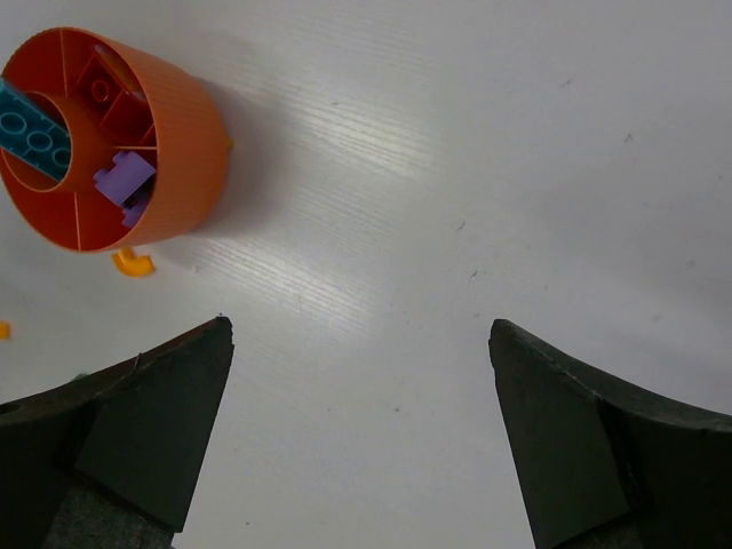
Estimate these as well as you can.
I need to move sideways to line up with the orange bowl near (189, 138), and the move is 12.4 centimetres left.
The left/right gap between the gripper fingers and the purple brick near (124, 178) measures 14.8 centimetres left.
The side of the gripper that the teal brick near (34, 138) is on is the left.
